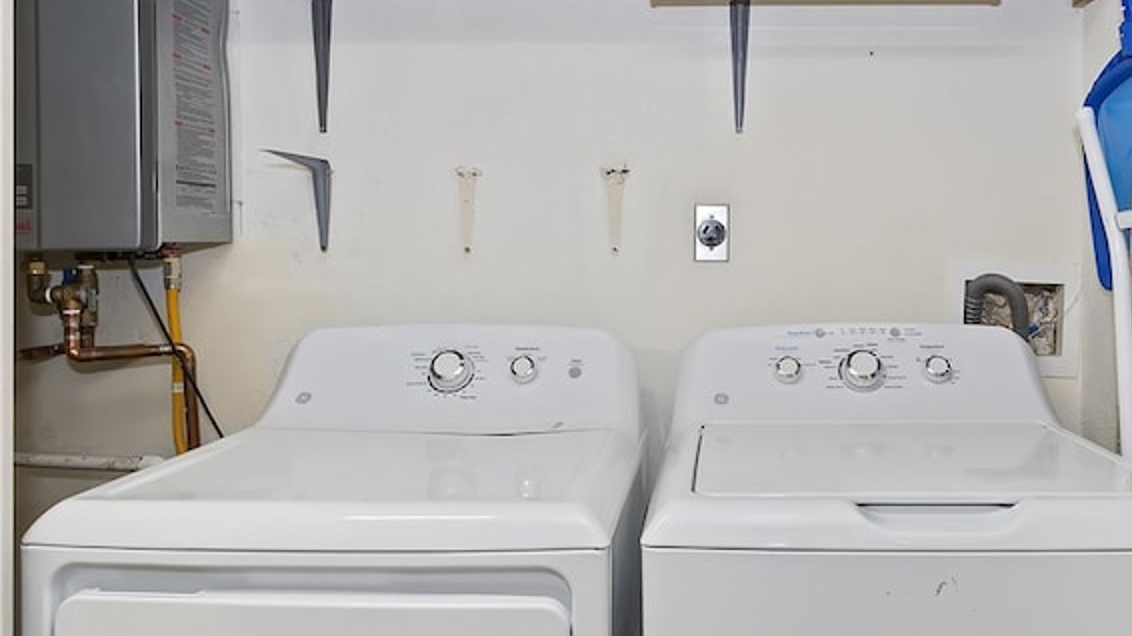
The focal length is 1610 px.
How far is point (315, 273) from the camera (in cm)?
352.5
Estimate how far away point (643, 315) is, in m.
3.493
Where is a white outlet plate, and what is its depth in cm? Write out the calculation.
Position in the image: (1029, 279)
Edges: (949, 263), (1079, 337)
Apparent span = √((1079 − 949)² + (337 − 263)²) = 150 px
Physical span ≈ 32.0 cm
Depth = focal length × physical span / apparent span = 1610 × 32.0 / 150 = 343.5 cm
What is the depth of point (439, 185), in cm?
350.7
